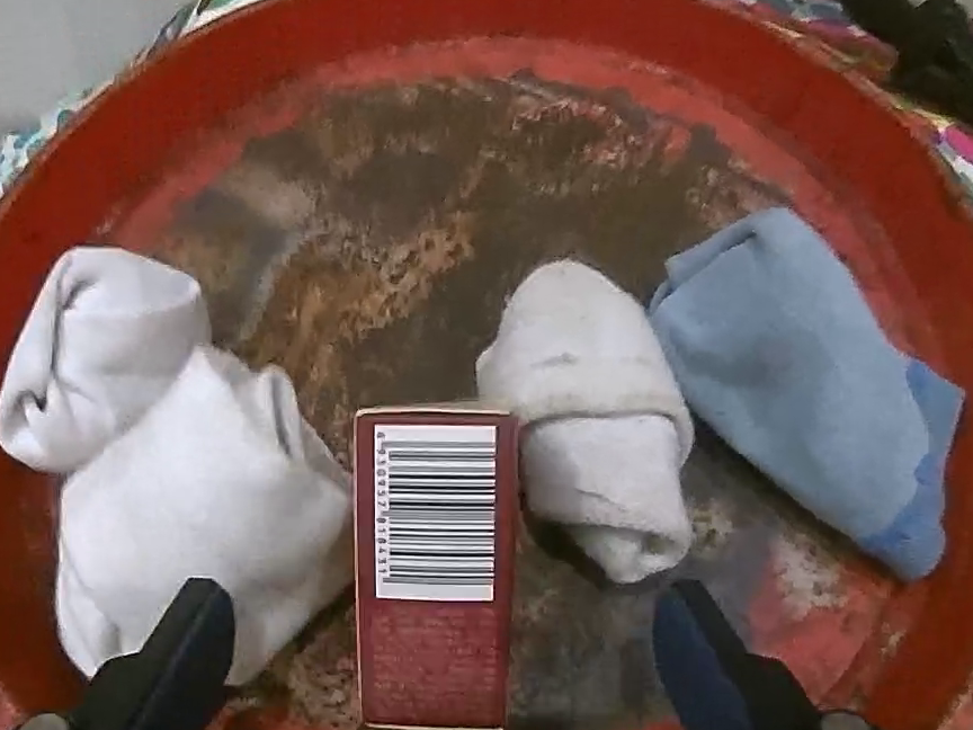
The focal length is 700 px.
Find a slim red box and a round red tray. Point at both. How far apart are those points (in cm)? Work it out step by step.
Slim red box: at (436, 479), depth ≈ 11.7 cm
Round red tray: at (362, 159), depth ≈ 23.6 cm
Offset across the image ≈ 10.5 cm
Depth offset = 23.6 - 11.7 = 11.9 cm
Total distance = √(offset across the image² + depth offset²) = √(10.5² + 11.9²) = 15.9 cm
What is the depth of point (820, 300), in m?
0.140
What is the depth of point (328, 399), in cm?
18.8
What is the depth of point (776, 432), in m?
0.151
